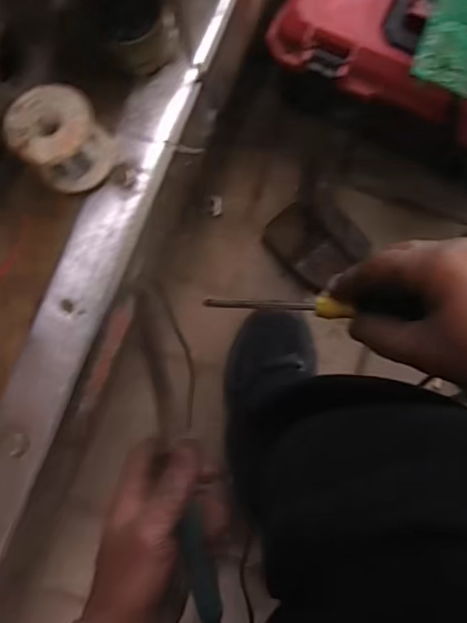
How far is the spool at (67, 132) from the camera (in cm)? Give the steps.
Edge pixels: (19, 95), (106, 178)
Real size ≈ 8.3 cm
Size in the image = √((106 - 19)² + (178 - 95)²) = 120 px
Focal length ≈ 540 px
Distance from the camera = focal length × real size / size in the image = 540 × 8.3 / 120 = 37.4 cm
